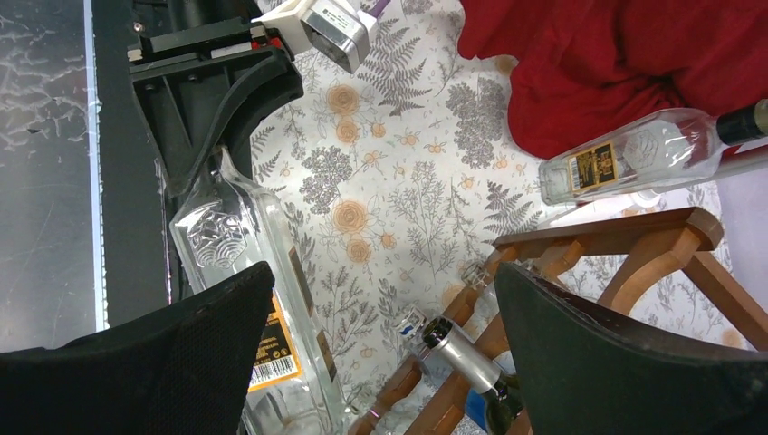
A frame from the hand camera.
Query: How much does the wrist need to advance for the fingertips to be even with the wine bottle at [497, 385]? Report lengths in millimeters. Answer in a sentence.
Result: Along where the gripper points, the separation between its tips and the wine bottle at [497, 385] is 22 mm.
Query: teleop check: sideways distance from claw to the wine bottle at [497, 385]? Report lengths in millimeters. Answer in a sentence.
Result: The lateral offset of the wine bottle at [497, 385] from the gripper fingertips is 92 mm to the right.
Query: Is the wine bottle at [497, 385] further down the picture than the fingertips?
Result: Yes.
